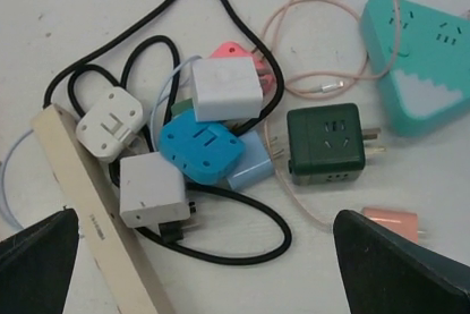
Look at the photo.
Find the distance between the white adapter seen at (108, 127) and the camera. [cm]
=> 41.2 centimeters.
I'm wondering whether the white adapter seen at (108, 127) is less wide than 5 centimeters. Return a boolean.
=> False
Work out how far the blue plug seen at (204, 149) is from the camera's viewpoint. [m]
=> 0.371 meters.
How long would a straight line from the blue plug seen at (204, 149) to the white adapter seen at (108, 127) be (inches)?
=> 4.0 inches.
